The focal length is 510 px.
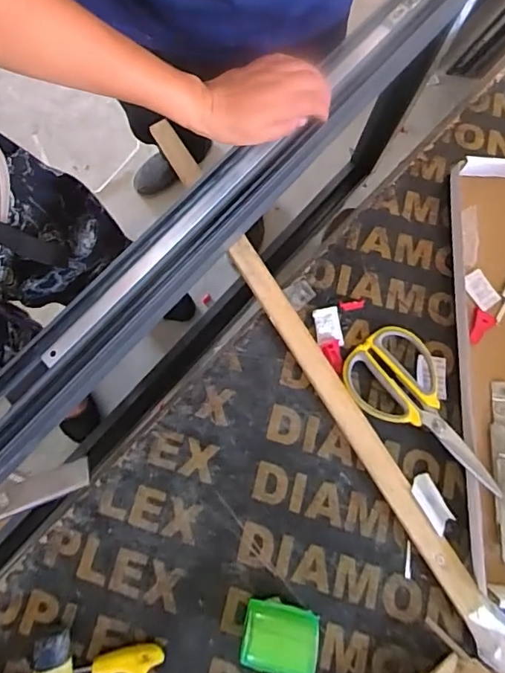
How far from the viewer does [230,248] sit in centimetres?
54.6

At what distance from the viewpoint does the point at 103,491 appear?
1.828 feet

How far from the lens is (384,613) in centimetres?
55.4

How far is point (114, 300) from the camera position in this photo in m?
0.496

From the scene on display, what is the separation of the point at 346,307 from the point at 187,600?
30.6 centimetres

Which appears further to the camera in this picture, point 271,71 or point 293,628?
point 293,628

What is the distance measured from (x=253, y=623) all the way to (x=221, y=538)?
2.67 inches

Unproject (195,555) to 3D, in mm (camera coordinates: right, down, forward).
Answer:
(-55, 180, 556)

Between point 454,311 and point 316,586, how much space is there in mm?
291

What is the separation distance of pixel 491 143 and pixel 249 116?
0.320 metres

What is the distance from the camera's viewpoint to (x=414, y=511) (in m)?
0.548

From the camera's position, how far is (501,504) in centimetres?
54.0

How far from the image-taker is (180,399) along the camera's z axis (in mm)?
562

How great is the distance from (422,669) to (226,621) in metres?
0.173

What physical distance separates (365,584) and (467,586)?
0.087 metres

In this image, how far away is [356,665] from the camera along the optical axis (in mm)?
558

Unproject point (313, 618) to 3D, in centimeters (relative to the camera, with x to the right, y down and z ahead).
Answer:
(5.0, 22.0, 54.3)

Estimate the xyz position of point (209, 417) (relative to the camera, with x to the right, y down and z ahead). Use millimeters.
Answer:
(-46, 63, 559)

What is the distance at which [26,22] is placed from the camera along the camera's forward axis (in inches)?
12.40

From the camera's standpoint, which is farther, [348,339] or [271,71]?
[348,339]
